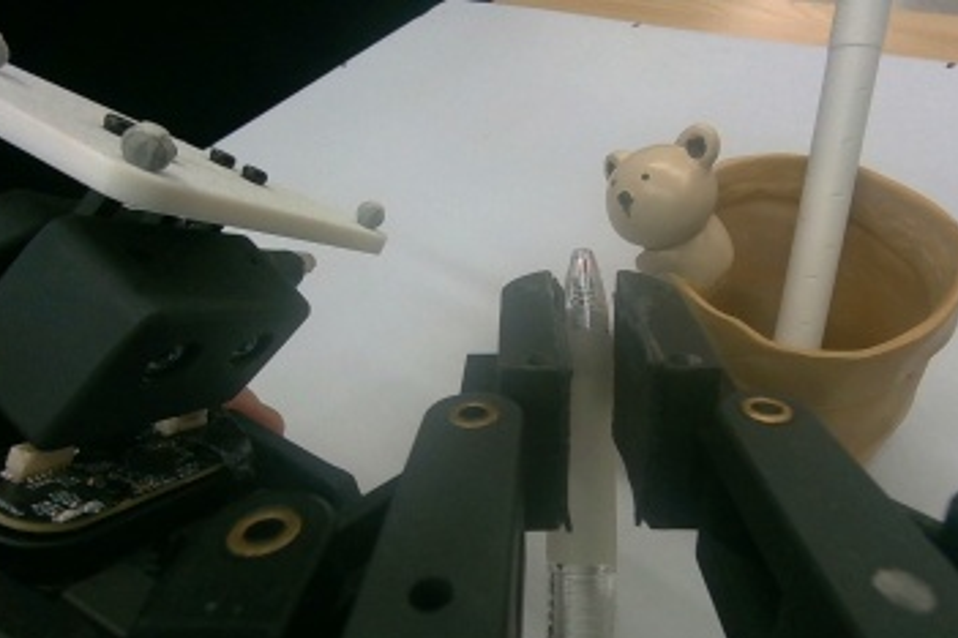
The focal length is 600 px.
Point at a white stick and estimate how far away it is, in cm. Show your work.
Location: (842, 129)
Endpoints: (809, 167), (855, 176)
Apparent span = √((855 − 809)² + (176 − 167)²) = 47 px
True span ≈ 1.2 cm
Depth = focal length × true span ÷ apparent span = 600 × 1.2 ÷ 47 = 15.3 cm
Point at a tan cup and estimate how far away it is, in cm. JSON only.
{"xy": [910, 252], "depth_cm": 15.4}
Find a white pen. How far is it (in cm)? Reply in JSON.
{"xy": [579, 549], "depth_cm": 7.8}
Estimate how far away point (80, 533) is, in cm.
8.4
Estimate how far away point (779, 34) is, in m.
0.414
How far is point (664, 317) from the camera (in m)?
0.092
